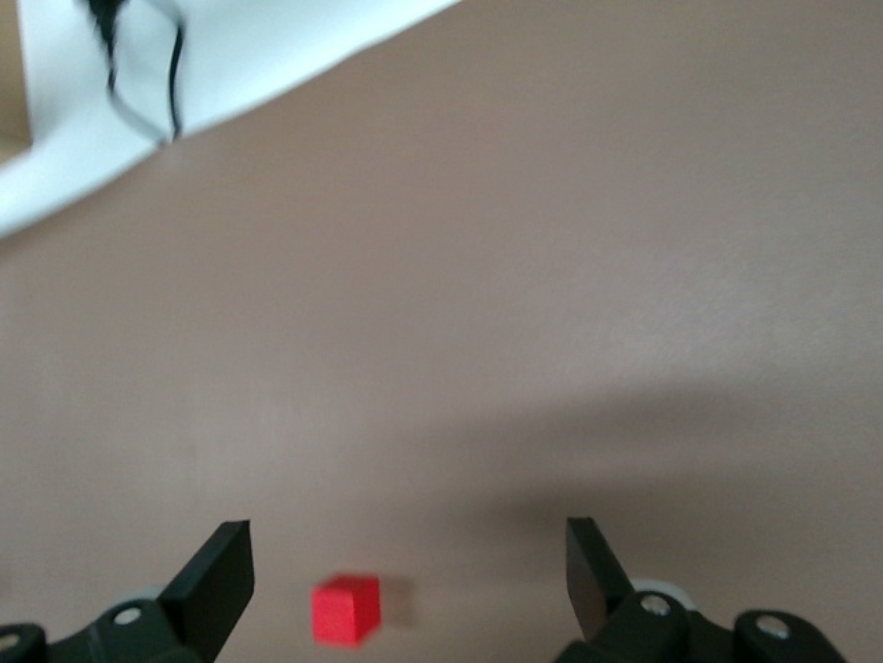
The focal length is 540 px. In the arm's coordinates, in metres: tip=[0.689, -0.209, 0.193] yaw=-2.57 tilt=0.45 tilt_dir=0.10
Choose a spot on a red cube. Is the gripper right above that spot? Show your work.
Red cube: at (345, 608)
Where the gripper would land: (547, 448)
Offset right in the image ≈ -0.134 m
Offset up in the image ≈ -0.109 m
Image right, in the arm's axes = (cos(yaw), sin(yaw)) = (cos(-2.57), sin(-2.57)) = (-0.841, -0.541)
Image up, in the arm's axes = (-sin(yaw), cos(yaw)) = (0.541, -0.841)
Move = offset right * image right + offset up * image up = -0.134 * (-0.841, -0.541) + (-0.109) * (0.541, -0.841) = (0.054, 0.164) m
Goal = tip + move = (0.689, -0.209) + (0.054, 0.164) = (0.743, -0.045) m
Length of the move = sqrt(0.054^2 + 0.164^2) = 0.173 m
Lined up (within 0.02 m)? 0.173 >= 0.02, so no
